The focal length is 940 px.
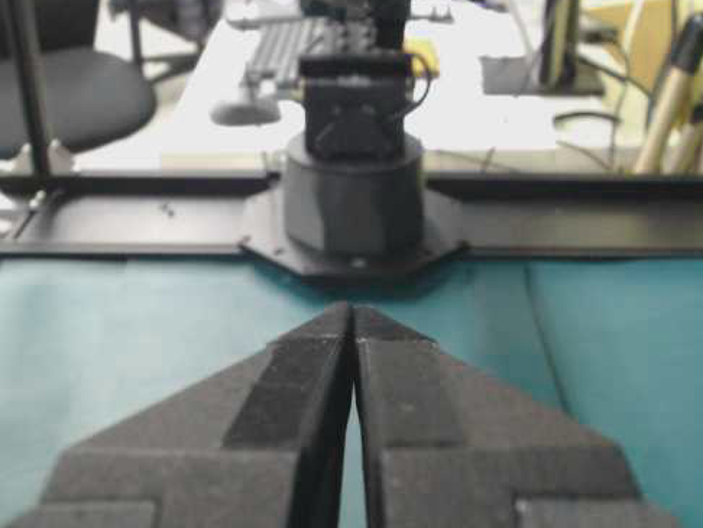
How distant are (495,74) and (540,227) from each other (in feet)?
2.525

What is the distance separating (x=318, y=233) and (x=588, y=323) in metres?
0.217

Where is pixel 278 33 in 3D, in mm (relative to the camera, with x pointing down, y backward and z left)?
(-407, -1681, 129)

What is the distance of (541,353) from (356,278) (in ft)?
0.511

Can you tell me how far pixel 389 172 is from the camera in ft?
2.317

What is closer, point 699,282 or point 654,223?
point 699,282

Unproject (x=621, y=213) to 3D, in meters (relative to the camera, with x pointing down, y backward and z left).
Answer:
(-0.047, -0.871, -0.250)

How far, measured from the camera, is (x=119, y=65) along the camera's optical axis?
2.149 m

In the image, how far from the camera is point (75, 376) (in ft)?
2.115

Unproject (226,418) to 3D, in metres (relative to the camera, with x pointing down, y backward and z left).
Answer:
(0.017, -0.103, 0.014)

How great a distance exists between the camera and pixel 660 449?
563mm

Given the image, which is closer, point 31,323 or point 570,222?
point 31,323

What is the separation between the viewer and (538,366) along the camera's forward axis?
63.8 cm

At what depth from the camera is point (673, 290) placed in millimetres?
744

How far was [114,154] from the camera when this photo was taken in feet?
6.205

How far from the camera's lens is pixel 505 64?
1601 millimetres

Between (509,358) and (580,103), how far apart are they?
945mm

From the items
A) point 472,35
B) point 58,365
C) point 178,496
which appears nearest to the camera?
point 178,496

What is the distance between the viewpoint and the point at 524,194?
891mm

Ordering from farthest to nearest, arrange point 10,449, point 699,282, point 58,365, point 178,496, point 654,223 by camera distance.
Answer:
1. point 654,223
2. point 699,282
3. point 58,365
4. point 10,449
5. point 178,496

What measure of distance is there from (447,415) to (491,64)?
1.555 m

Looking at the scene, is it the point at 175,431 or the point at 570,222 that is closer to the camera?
the point at 175,431

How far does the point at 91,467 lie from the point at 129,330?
629 mm
